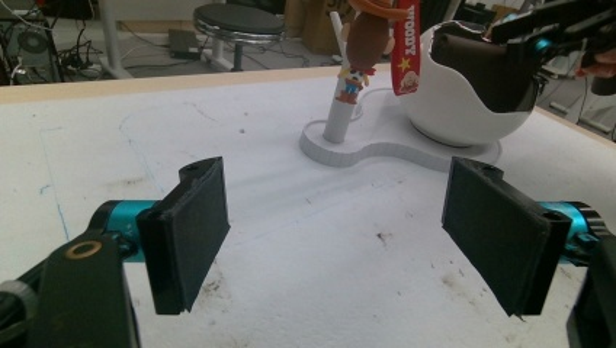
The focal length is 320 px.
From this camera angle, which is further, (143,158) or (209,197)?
(143,158)

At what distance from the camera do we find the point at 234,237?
0.197 meters

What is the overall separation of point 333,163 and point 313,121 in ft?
0.169

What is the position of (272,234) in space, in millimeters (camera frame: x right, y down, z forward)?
(-23, 39, 206)

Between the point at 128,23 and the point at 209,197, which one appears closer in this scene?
the point at 209,197

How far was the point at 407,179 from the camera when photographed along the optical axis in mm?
290

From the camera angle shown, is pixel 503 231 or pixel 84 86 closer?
pixel 503 231

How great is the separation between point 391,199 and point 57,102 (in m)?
0.296

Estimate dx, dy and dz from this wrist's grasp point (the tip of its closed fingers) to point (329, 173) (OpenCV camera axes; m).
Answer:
(0.008, -0.008, 0.157)

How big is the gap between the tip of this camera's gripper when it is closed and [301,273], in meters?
0.091

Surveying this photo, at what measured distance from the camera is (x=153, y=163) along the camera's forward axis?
234 mm

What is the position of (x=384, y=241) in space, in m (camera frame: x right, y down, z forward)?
(0.053, 0.047, 0.221)

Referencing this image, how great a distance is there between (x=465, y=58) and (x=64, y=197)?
347 mm

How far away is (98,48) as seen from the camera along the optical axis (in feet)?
5.444

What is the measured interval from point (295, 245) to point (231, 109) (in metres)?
0.177

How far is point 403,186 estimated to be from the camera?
27.9 centimetres

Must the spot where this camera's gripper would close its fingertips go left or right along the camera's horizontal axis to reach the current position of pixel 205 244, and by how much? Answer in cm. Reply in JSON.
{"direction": "left", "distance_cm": 3.7}

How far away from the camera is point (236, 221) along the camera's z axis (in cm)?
20.8

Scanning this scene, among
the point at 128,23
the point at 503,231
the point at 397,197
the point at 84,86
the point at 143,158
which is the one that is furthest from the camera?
the point at 128,23

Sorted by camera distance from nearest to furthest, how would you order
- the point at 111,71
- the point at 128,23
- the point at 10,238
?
the point at 10,238
the point at 111,71
the point at 128,23

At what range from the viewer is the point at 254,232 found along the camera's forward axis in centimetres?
20.3

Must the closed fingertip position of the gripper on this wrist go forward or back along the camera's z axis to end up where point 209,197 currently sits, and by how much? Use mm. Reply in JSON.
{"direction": "back", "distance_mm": 27}

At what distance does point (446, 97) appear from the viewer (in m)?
0.285

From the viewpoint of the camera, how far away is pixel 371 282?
19.2cm

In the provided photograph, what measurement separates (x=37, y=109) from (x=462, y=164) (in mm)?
316

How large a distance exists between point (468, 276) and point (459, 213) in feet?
0.469

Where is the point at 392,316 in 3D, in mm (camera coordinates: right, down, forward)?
(48, 81, 177)
